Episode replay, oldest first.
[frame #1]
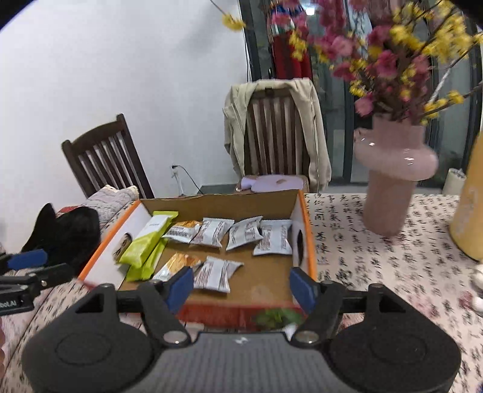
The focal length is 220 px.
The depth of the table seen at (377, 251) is 12.5 inches.
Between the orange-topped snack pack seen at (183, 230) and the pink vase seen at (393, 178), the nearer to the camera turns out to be the pink vase.
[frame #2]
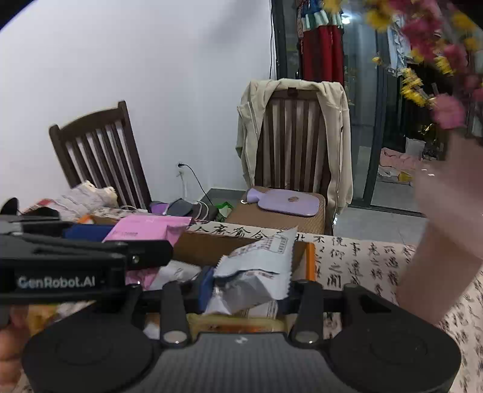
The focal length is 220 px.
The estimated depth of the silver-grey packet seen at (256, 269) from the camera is 4.5 inches.
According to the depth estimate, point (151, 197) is 46.6 inches from the camera.
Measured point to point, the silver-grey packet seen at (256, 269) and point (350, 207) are 71.0 inches apart.
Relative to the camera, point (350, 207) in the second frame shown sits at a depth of 66.3 inches.
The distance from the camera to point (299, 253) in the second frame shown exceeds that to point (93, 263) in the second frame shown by 6.0 inches.
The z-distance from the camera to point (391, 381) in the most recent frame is 1.3 inches.
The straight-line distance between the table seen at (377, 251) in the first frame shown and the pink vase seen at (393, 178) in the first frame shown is 4.7 inches.
